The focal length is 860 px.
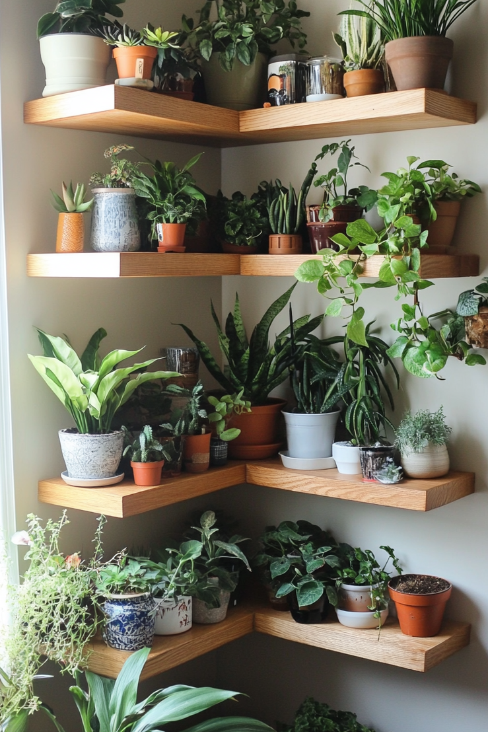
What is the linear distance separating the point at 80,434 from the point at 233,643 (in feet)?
3.73

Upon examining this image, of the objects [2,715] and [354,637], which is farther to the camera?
[354,637]

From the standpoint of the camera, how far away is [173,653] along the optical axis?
2.20 meters

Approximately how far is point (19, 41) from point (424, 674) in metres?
2.04

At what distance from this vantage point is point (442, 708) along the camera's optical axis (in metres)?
2.45

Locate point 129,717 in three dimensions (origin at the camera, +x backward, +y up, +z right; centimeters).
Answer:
(-197, -80, -26)

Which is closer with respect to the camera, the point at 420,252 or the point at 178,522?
the point at 420,252

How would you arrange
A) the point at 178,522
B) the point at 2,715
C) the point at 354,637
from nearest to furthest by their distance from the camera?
the point at 2,715 < the point at 354,637 < the point at 178,522

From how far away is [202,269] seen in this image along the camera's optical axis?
7.55 feet

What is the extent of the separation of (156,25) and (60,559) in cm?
157

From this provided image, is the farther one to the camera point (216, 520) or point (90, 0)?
point (216, 520)

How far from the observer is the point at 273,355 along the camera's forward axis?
2.53 meters

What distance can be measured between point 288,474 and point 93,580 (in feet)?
1.98

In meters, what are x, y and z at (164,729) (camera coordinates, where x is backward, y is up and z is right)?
(-2.60, -1.10, -0.24)

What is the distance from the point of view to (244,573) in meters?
2.69

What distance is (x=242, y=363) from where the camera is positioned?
8.38 feet

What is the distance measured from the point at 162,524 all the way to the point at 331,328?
2.62 feet

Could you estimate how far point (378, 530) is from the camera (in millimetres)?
2553

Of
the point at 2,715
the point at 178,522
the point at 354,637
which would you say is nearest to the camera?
the point at 2,715

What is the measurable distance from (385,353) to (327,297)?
286 millimetres

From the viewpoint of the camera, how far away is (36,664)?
83.5 inches

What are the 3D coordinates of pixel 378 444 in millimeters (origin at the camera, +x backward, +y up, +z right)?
(-2395, -218, 374)

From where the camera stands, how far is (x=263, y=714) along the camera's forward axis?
2.83 meters
